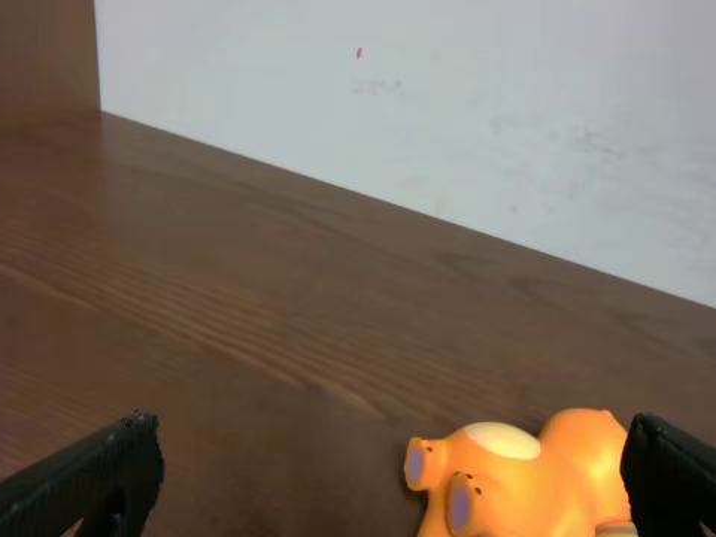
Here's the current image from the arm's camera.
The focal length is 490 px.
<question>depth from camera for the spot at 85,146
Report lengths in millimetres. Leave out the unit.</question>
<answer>598</answer>
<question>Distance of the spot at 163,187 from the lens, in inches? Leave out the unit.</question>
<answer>21.5</answer>
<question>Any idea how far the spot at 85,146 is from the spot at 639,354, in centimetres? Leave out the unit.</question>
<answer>65.5</answer>
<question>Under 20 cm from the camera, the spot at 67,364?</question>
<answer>No</answer>
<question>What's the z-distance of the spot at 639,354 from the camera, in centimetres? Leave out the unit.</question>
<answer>44.4</answer>
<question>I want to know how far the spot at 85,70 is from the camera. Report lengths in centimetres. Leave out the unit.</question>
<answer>66.7</answer>
